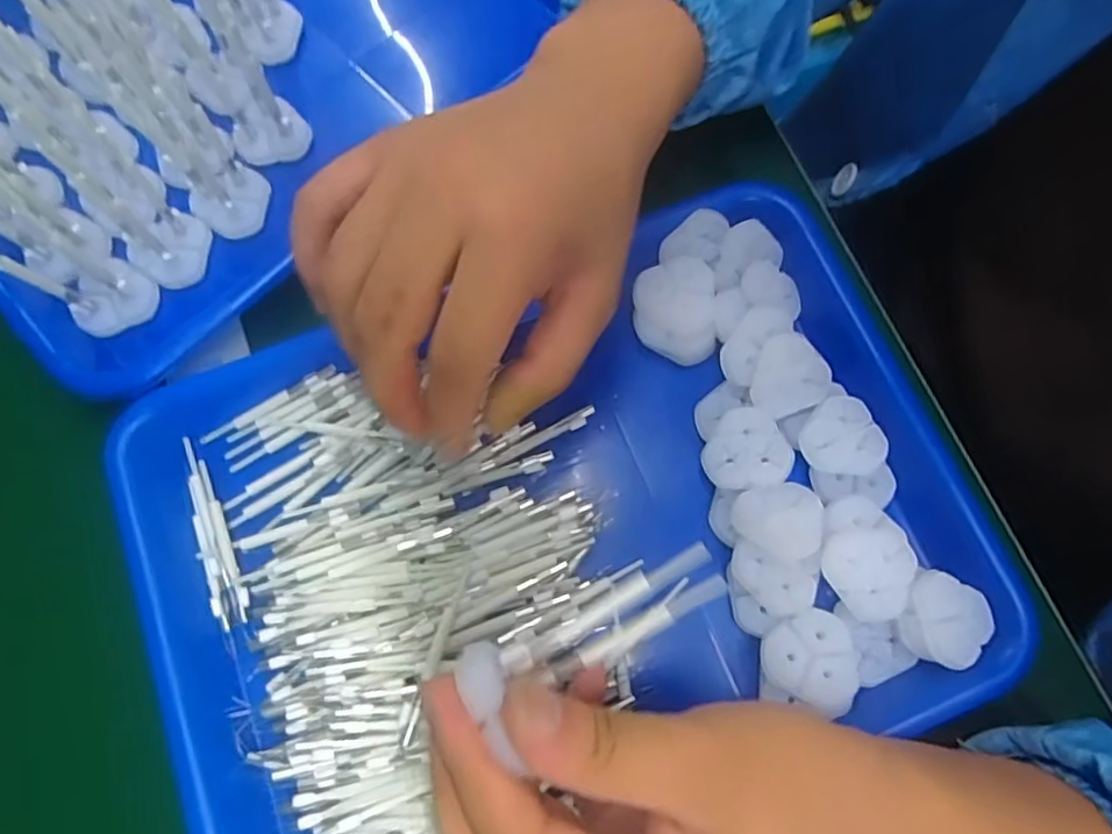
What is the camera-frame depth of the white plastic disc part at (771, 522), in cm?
28.2
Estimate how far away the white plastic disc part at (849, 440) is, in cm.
30.0
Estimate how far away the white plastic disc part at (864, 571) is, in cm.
27.6
